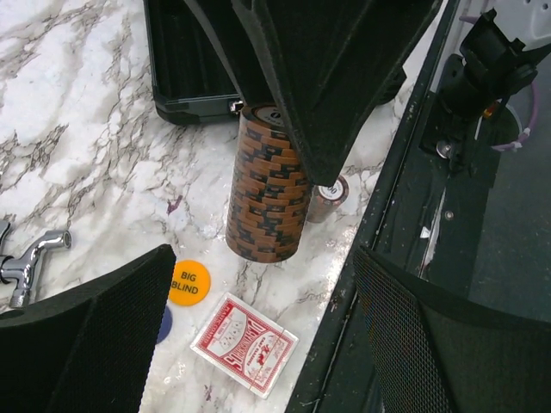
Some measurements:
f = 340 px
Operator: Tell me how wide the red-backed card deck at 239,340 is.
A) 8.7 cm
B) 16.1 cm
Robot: A
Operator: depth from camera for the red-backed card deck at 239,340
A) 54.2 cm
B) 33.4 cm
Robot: B
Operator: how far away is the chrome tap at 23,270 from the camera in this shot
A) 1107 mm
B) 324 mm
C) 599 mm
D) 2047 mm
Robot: B
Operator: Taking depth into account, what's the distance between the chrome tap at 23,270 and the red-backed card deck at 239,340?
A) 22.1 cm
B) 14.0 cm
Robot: A
